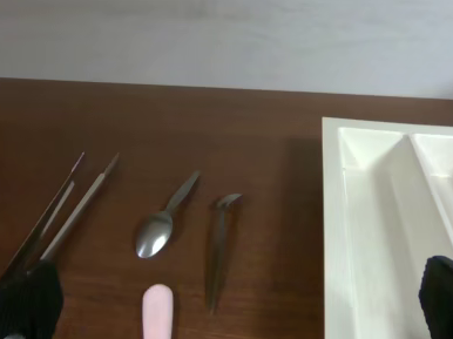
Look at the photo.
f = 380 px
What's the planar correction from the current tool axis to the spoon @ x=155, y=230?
78 millimeters left and 145 millimeters down.
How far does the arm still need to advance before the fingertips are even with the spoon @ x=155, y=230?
199 millimeters.
